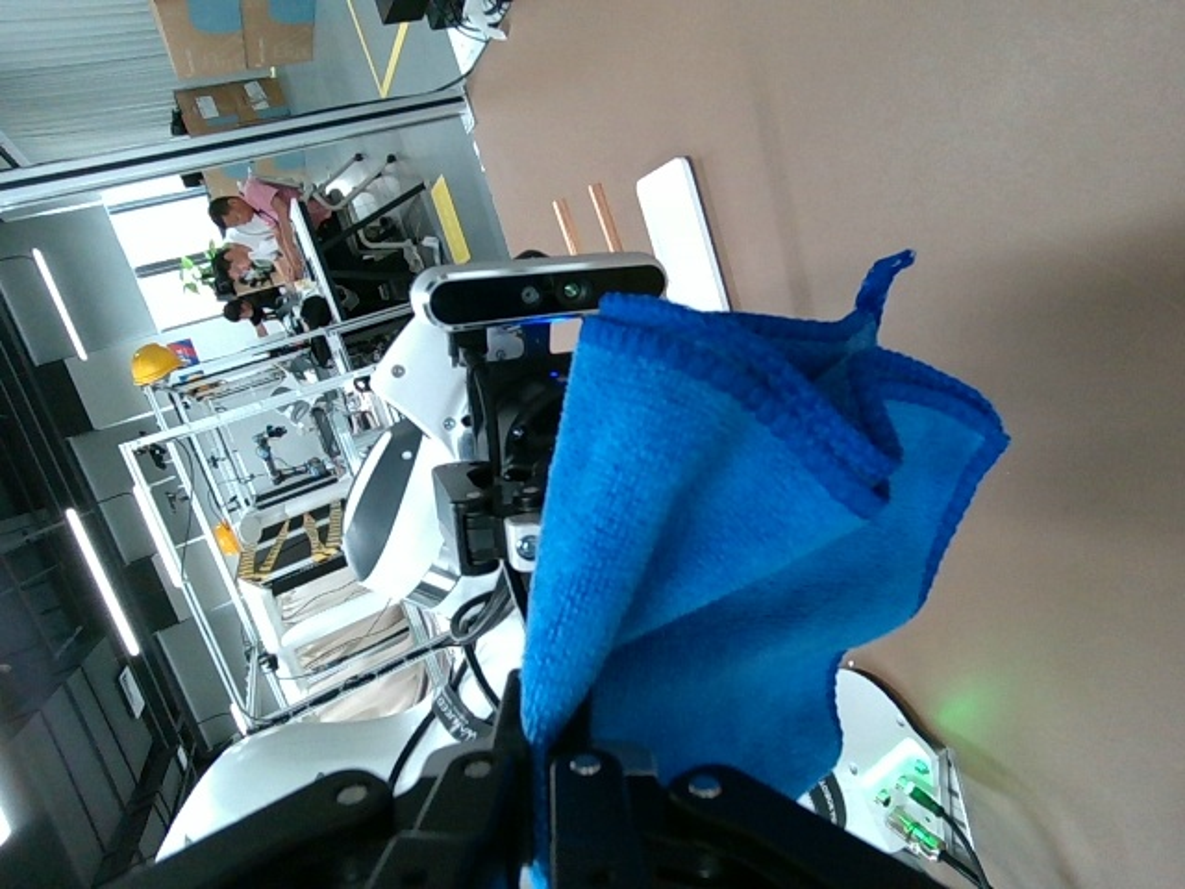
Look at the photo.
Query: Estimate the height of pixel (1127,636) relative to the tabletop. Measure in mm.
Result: 0mm
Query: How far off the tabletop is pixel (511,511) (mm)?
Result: 420mm
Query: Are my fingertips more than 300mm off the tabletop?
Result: yes
